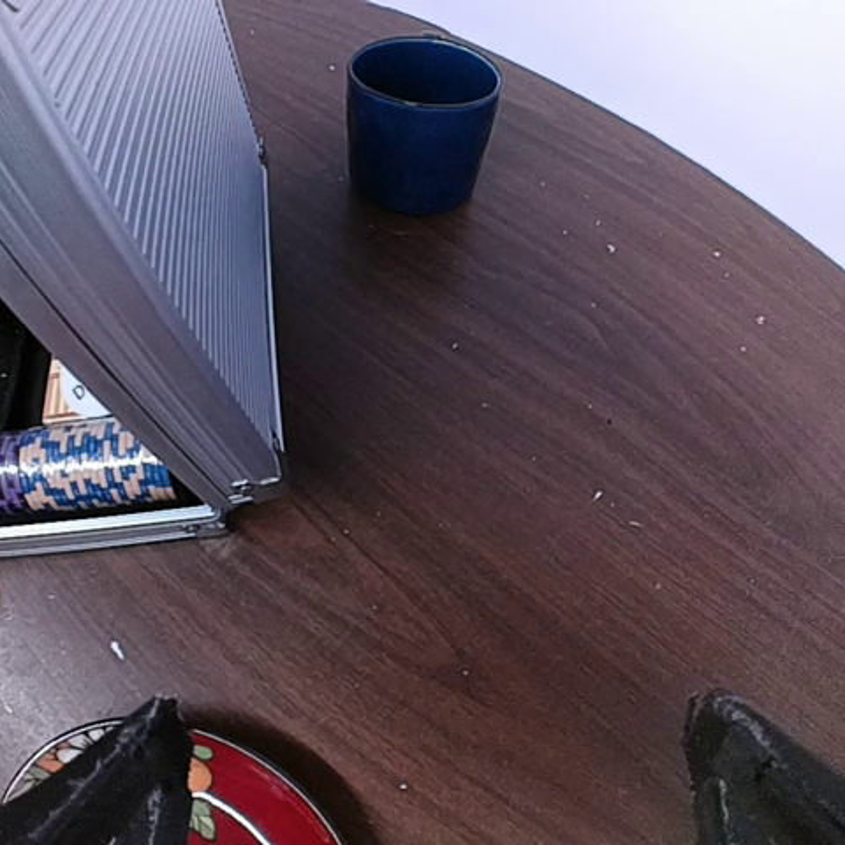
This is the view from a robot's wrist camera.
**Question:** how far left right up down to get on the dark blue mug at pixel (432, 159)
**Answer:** Left: 0.2 centimetres, up: 9.4 centimetres.

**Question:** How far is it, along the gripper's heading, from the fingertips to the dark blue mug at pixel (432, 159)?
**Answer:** 28.3 centimetres.

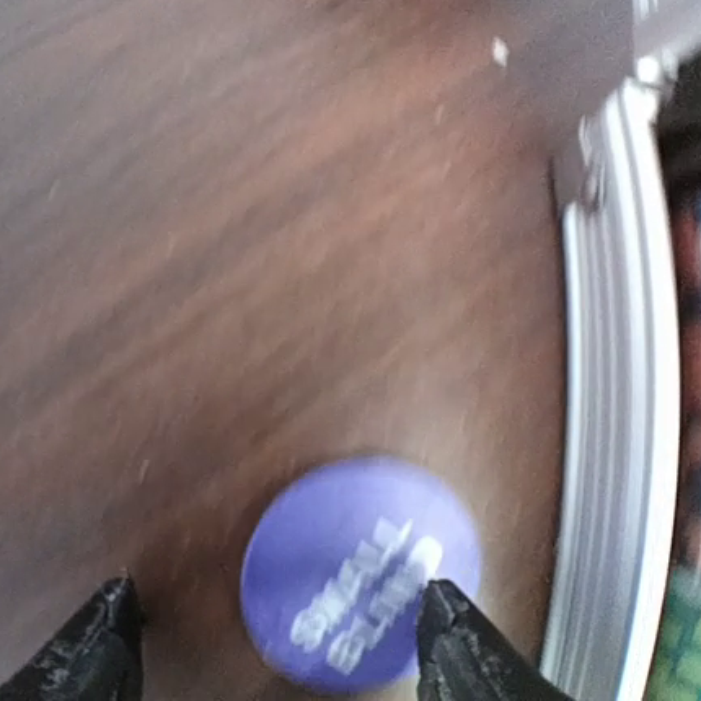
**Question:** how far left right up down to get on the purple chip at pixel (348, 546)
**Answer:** Right: 1.3 centimetres, up: 0.9 centimetres.

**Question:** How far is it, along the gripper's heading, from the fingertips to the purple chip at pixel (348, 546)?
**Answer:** 0.8 centimetres.

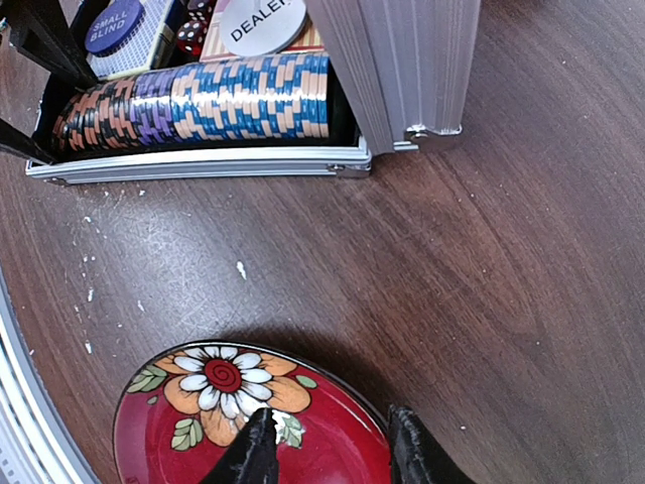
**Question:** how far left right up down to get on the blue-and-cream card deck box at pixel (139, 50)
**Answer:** Left: 11.1 centimetres, up: 12.5 centimetres.

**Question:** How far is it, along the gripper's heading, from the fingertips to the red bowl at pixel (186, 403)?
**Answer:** 4.0 centimetres.

